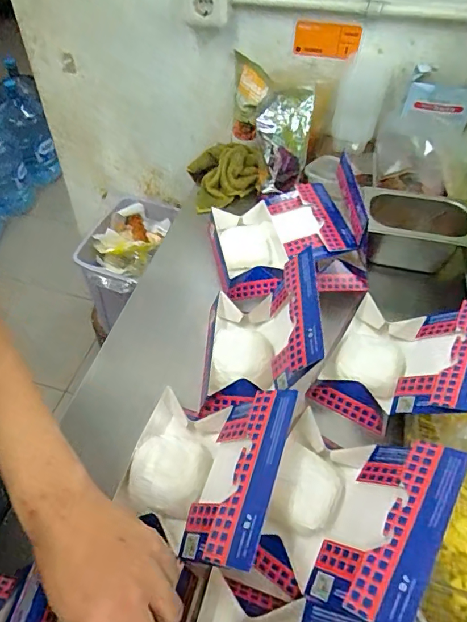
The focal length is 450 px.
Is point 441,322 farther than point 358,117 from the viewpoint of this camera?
No

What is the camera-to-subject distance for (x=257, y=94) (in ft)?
2.729

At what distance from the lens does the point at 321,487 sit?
0.521m

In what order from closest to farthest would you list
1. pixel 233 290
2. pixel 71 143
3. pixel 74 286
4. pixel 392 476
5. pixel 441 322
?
pixel 392 476, pixel 441 322, pixel 233 290, pixel 71 143, pixel 74 286

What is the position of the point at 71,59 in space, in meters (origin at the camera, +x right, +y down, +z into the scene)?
(-0.362, -0.561, 0.958)

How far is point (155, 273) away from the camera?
54.11 inches

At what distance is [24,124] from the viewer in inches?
80.61

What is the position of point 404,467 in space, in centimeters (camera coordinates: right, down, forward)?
(16.9, 15.4, 47.0)

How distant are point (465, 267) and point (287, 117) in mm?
381

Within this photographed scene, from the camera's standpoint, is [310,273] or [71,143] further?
[71,143]

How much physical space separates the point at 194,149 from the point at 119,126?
20.5 centimetres

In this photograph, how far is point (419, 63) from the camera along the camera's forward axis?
2.531ft

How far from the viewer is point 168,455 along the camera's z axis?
0.529 m

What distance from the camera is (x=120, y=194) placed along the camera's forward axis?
121.0 centimetres

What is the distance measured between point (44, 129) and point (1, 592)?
2130 mm

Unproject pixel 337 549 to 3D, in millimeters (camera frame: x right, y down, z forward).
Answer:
(97, 225, 451)

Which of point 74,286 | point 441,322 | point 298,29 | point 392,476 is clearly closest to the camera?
point 392,476

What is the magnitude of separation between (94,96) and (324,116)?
1.759ft

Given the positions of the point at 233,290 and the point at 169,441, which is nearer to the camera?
the point at 169,441

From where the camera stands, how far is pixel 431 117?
81.3 cm

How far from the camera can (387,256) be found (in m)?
0.764

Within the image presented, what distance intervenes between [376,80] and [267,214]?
0.329 metres

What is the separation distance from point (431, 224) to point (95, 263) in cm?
74.4
